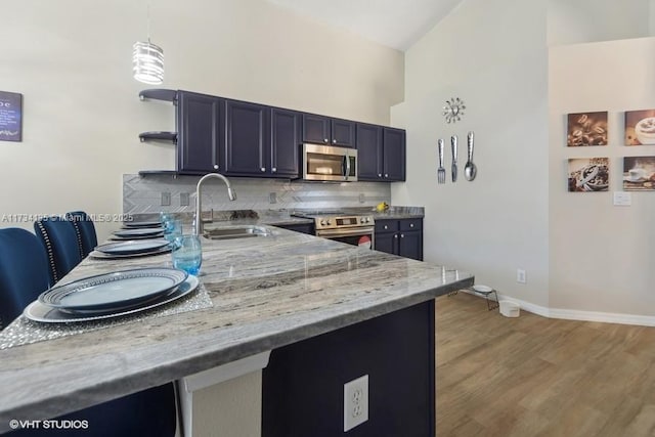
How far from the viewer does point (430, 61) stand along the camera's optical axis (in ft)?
14.4

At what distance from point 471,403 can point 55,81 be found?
3918 mm

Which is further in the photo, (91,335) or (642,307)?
(642,307)

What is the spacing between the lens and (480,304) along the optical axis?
3.21m

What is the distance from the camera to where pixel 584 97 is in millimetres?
2748

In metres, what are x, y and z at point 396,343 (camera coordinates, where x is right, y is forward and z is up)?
(0.22, 0.98, -0.40)

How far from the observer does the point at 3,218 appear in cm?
252

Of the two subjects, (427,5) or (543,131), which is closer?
(543,131)

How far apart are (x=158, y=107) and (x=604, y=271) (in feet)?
14.5

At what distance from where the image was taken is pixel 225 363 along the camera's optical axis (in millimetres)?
507

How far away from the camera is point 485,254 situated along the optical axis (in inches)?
134

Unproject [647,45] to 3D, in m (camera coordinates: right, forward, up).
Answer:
(2.69, 2.59, 1.45)

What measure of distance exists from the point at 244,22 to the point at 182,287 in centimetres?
366

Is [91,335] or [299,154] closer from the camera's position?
[91,335]

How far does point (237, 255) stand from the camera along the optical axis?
50.9 inches

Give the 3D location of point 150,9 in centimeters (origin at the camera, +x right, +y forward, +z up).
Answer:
(-172, 301, 203)

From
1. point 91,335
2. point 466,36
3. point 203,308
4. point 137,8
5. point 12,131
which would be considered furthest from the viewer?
point 466,36

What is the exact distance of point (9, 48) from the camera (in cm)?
250

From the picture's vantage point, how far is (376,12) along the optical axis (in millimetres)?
3928

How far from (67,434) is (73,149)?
2.90 m

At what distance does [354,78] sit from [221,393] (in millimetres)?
4496

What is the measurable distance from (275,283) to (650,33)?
4.38m

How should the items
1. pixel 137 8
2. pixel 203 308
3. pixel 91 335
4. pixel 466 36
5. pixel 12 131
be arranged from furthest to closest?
pixel 466 36
pixel 137 8
pixel 12 131
pixel 203 308
pixel 91 335
